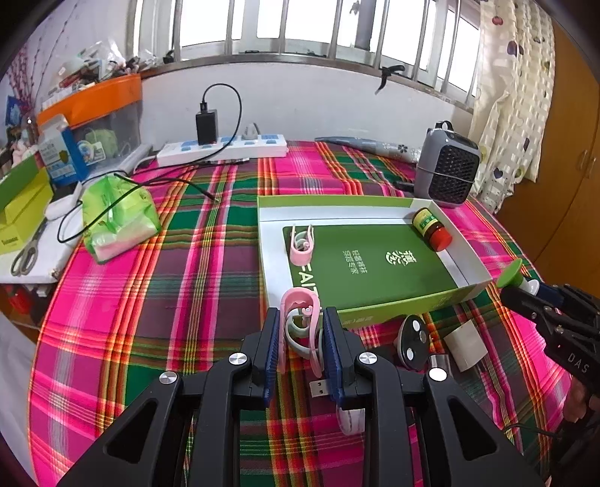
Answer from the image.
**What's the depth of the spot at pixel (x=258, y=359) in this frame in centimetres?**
7.6 cm

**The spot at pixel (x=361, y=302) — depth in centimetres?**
19.8 cm

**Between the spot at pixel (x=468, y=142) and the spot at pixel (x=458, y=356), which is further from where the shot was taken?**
the spot at pixel (x=468, y=142)

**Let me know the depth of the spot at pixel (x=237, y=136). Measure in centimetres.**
42.0 cm

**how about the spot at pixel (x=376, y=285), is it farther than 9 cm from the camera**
yes

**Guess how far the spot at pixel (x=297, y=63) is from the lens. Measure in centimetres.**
45.1 cm

